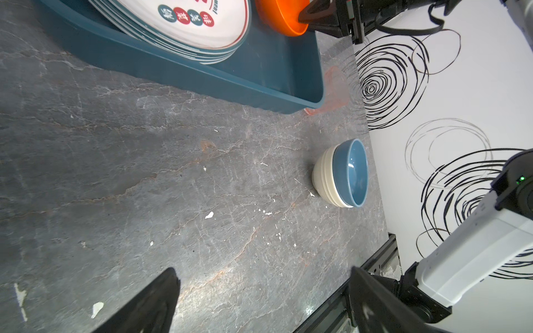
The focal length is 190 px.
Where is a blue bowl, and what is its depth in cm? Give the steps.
Position in the image: (347, 178)
Edges: (348, 140), (352, 205)
Size in the image = sqrt((352 - 348)^2 + (205 - 140)^2) = 65 px
Actual size: about 10.5 cm
Depth = focal length * actual size / size in the image = 190 * 10.5 / 65 = 30.7 cm
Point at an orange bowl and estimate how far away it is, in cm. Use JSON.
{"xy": [278, 12], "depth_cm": 28.3}
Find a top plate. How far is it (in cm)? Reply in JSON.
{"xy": [208, 24], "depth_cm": 23.3}
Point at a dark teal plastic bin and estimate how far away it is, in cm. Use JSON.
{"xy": [269, 77], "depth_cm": 33.9}
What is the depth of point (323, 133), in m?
0.452
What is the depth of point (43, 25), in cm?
15.9
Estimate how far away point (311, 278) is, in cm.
33.5
